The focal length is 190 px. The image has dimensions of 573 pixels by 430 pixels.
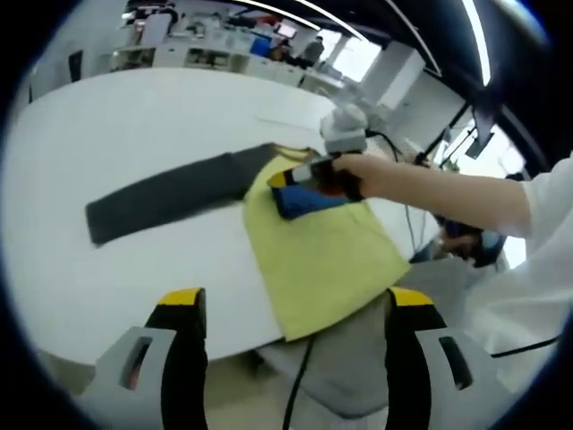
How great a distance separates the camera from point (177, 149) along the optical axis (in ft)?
1.116

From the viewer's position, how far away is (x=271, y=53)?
1821mm

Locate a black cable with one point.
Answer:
(295, 386)

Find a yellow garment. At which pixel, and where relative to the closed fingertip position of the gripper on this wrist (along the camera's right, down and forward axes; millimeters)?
(322, 255), offset (54, 32, 210)

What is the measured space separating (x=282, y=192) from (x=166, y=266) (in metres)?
0.260

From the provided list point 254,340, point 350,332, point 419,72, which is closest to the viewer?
point 254,340

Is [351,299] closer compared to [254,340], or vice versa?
[254,340]

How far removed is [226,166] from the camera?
1.204 ft

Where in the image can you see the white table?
(134, 134)

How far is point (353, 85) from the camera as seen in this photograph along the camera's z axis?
2.266 meters

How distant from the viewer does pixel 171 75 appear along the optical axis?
57.5 cm

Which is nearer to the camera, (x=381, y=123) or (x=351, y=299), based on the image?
(x=351, y=299)

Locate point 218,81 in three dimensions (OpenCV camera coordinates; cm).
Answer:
(-35.0, -60.0, 68.5)

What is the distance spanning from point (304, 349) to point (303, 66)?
9.782 ft

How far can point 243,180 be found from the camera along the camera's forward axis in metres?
0.362

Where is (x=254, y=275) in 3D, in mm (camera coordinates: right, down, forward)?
(-57, 95, 260)

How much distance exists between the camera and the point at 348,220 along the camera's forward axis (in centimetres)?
42.9

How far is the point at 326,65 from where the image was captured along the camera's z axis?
11.622 feet

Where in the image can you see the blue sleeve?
[309, 202]

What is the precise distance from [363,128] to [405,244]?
1.280 ft

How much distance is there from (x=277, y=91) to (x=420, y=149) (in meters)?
2.405
